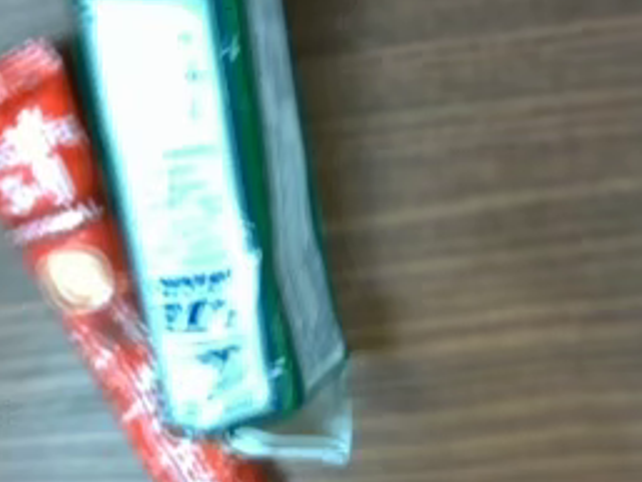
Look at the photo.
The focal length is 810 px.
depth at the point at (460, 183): 17 centimeters.
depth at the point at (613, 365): 18 centimeters.
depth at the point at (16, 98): 17 centimeters.
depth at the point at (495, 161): 16 centimeters.
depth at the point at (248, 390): 16 centimeters.
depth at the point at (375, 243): 18 centimeters.
